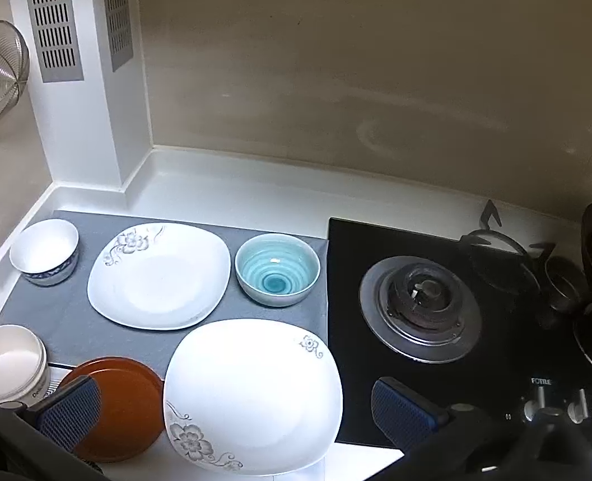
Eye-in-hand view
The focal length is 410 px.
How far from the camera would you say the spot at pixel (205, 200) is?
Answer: 77.6 cm
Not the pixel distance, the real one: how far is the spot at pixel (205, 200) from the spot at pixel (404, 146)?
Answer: 38.6 cm
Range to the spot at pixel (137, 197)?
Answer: 75.9 cm
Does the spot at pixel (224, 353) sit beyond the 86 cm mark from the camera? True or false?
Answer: False
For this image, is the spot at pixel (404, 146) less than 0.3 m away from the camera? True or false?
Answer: False
